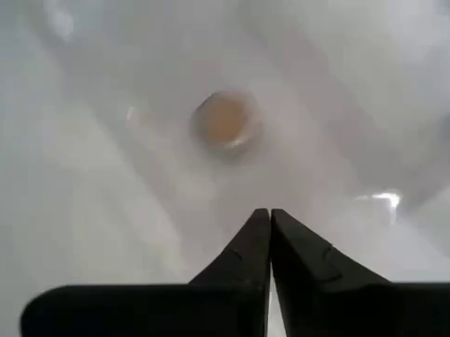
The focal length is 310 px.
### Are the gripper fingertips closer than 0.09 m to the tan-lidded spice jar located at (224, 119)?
No

